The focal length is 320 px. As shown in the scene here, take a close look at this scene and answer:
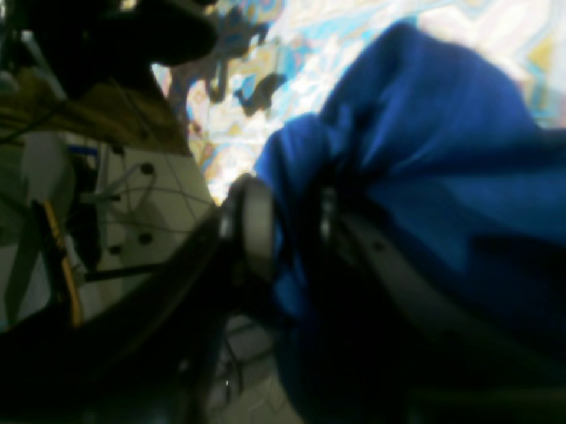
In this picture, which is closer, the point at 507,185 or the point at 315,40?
the point at 507,185

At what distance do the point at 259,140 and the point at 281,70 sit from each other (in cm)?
5.8

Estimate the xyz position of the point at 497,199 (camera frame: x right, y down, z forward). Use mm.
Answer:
(94, -6, 141)

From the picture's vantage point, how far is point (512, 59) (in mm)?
160

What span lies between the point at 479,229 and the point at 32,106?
35.22 inches

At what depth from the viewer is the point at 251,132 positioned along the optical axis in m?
0.280

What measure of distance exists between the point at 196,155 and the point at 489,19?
0.261 metres

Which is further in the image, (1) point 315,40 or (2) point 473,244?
(1) point 315,40

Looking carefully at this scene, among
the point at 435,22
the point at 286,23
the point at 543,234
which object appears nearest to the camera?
the point at 543,234

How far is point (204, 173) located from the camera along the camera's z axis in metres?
0.321

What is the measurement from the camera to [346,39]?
0.723 ft

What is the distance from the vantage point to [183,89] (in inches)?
13.61

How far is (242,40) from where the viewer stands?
0.939 ft

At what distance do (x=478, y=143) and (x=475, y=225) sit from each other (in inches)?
1.44

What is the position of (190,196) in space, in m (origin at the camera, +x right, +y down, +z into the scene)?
(-0.447, -0.075, 1.559)

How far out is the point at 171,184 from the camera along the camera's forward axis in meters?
1.654

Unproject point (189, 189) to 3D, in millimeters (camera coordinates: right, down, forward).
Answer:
(-449, -109, 1557)

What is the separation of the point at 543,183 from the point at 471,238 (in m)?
0.035

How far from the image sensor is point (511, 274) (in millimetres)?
138

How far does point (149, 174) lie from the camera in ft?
5.835

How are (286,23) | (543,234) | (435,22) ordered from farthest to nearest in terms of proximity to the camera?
(286,23), (435,22), (543,234)

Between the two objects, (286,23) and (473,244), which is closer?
(473,244)
